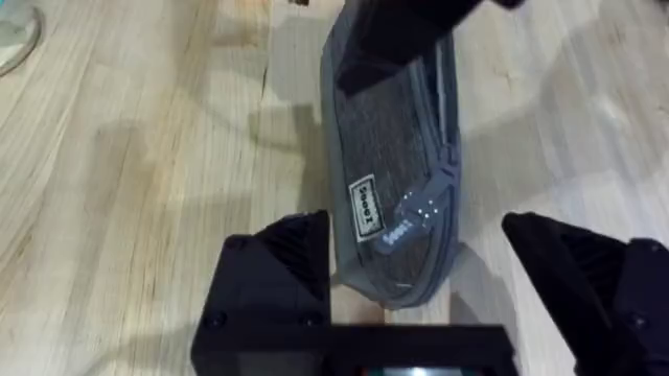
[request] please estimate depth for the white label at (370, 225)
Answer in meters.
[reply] Estimated at 0.216 meters.
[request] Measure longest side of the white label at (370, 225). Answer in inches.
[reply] About 1.4 inches.
